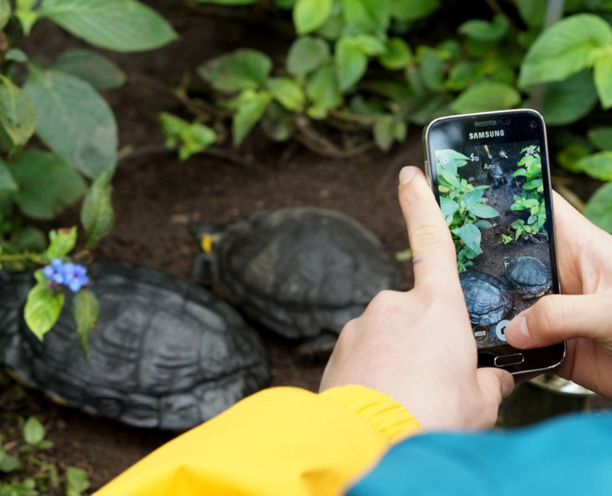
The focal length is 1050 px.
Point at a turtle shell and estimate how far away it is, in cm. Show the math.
Location: (302, 269)
Endpoints: (211, 264), (399, 275)
Apparent size = √((399 - 211)² + (275 - 264)²) = 188 px
True size ≈ 18.5 cm
Distance from the camera = focal length × true size / apparent size = 1050 × 18.5 / 188 = 103.3 cm
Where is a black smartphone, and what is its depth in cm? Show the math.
Location: (498, 224)
Endpoints: (482, 112), (519, 373)
Apparent size = √((519 - 482)² + (373 - 112)²) = 264 px
True size ≈ 14.5 cm
Distance from the camera = focal length × true size / apparent size = 1050 × 14.5 / 264 = 57.7 cm
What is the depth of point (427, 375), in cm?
48.9
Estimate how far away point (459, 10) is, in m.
1.24
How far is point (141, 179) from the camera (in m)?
1.17
